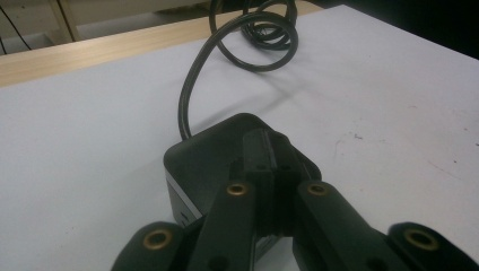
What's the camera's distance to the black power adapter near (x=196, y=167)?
Approximately 4.4 inches
